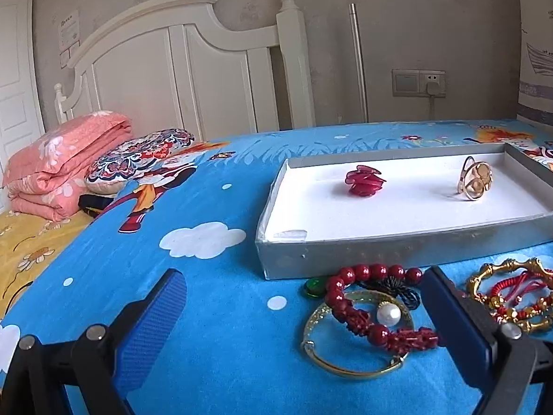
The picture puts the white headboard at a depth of 95.9 cm.
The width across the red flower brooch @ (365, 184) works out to 3.7 cm.
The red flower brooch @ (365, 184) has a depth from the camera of 27.8 cm.
